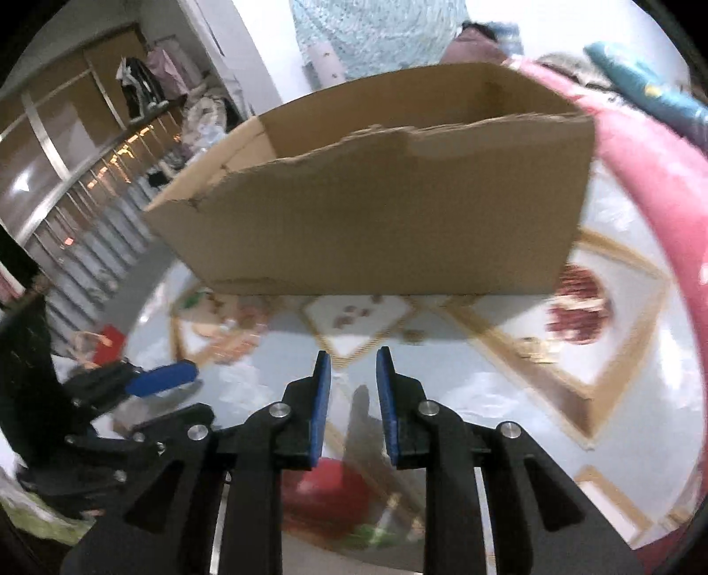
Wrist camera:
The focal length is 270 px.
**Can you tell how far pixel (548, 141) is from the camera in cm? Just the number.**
7.1

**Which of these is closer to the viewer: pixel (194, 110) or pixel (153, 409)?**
pixel (153, 409)

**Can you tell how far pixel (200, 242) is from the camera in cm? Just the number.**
18.0

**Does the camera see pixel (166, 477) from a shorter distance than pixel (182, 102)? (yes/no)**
yes

